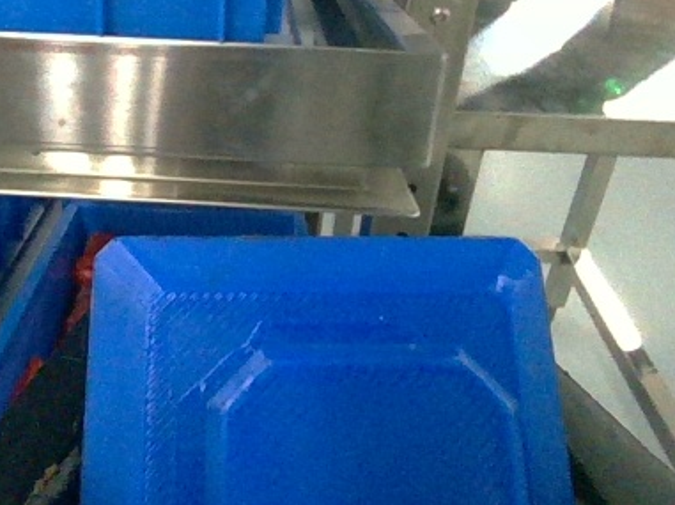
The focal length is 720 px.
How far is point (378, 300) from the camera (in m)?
0.064
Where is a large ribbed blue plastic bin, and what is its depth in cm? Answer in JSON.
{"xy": [303, 399], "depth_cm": 6.1}
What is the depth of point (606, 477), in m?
0.063
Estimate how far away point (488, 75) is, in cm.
71.8
